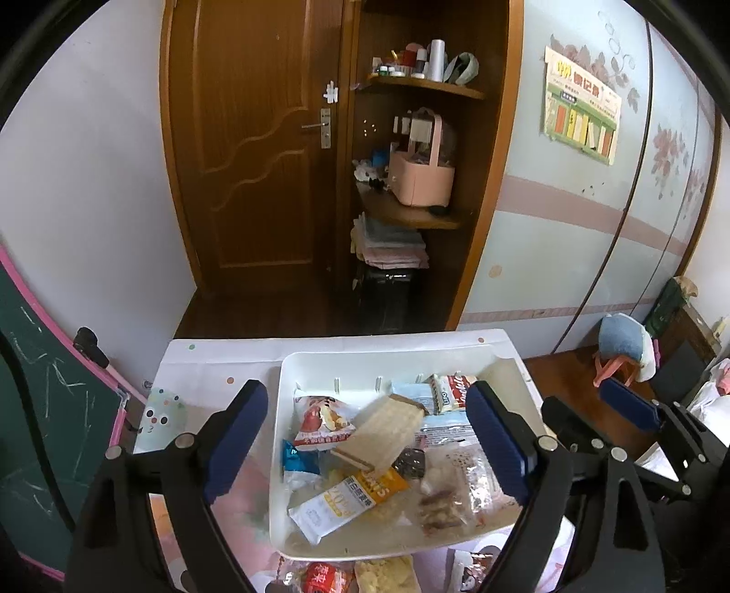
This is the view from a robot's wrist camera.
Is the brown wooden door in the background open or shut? The brown wooden door is shut.
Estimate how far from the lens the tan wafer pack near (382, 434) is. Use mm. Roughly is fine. 301
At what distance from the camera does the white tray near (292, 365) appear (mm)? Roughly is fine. 342
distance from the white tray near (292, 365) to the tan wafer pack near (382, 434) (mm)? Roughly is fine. 139
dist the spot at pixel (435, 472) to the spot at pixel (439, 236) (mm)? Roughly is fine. 870
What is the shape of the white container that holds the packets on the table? The white container is rectangular with rounded corners.
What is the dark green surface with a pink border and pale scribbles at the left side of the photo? A chalkboard
